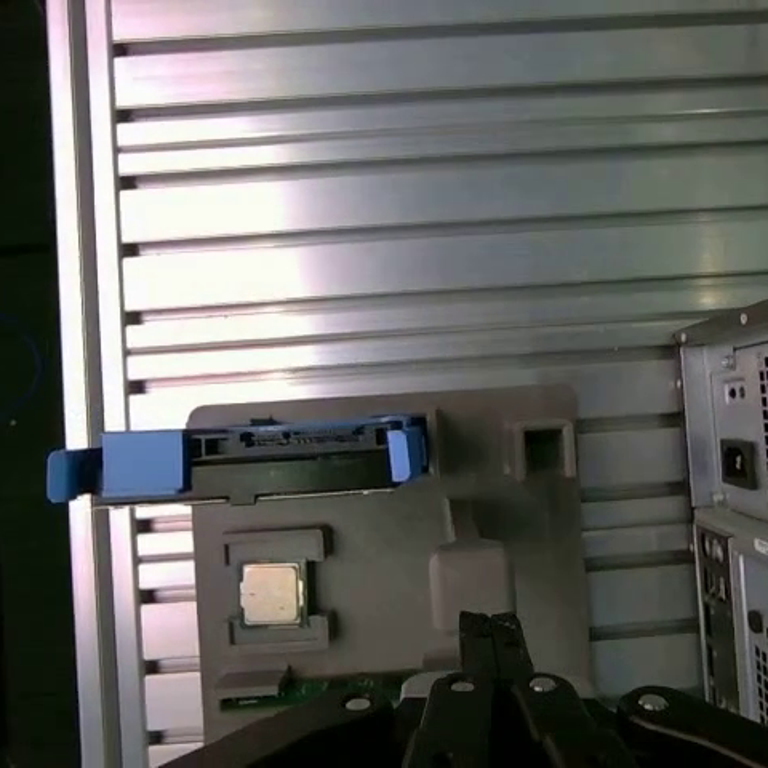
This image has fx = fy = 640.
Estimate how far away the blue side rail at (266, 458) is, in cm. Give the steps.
True size ~ 11.8 cm
Endpoints: (47, 473), (426, 448)
Size in the image = sqrt((426 - 47)**2 + (473 - 448)**2) = 380 px
Distance from the camera = focal length * true size / size in the image = 640 * 11.8 / 380 = 19.9 cm
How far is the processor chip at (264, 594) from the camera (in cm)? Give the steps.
True size ~ 3.3 cm
Endpoints: (240, 594), (303, 594)
Size in the image = 303 - 240 = 63 px
Distance from the camera = focal length * true size / size in the image = 640 * 3.3 / 63 = 33.5 cm
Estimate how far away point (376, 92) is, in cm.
36.8
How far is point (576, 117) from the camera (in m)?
0.37
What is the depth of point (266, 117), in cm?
36.6
